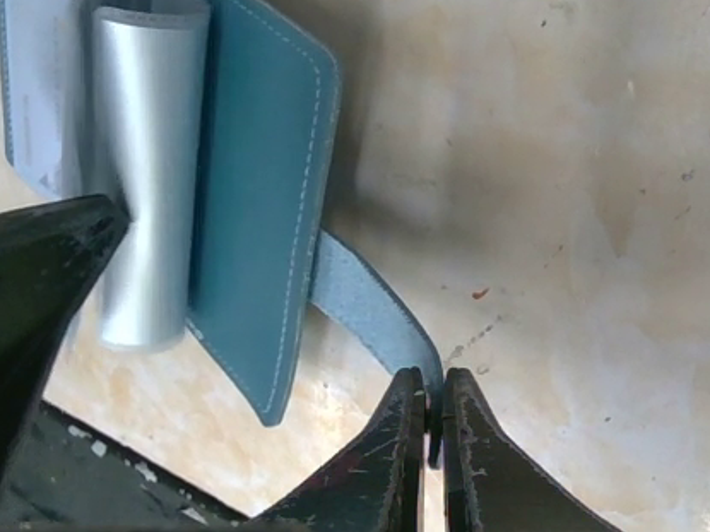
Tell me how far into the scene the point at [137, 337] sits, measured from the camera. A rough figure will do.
The depth of the point at [137, 337] is 21 centimeters.
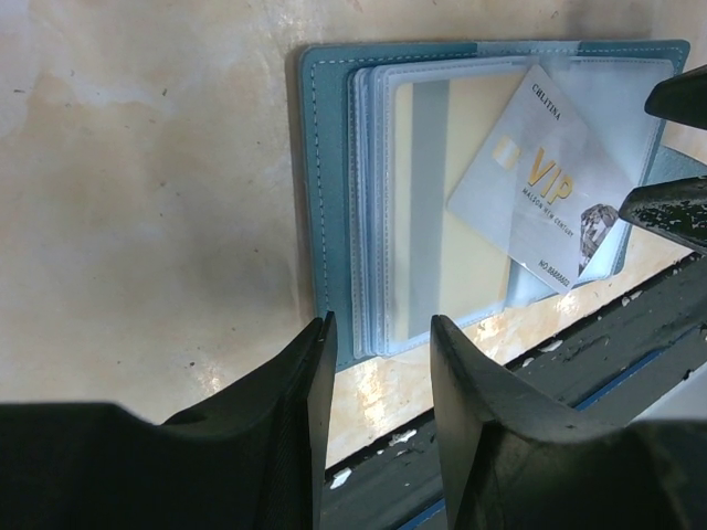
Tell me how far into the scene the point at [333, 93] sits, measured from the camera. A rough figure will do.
The depth of the point at [333, 93] is 13 centimeters.
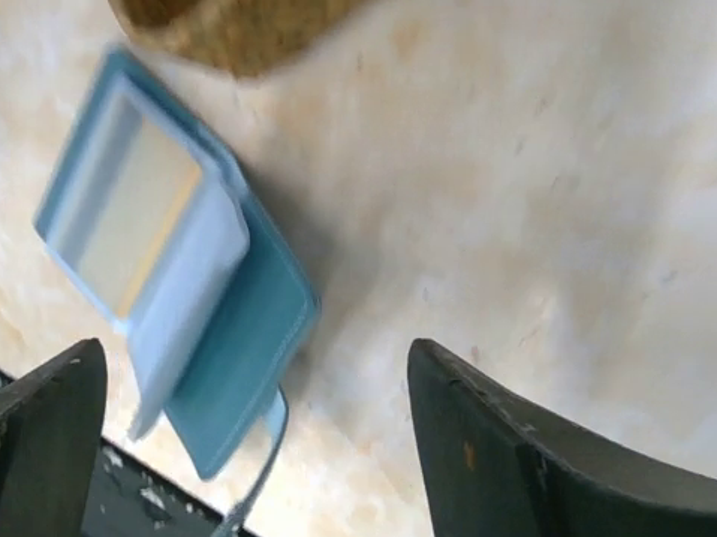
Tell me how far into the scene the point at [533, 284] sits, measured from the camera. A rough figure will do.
The depth of the point at [533, 284] is 21 centimeters.
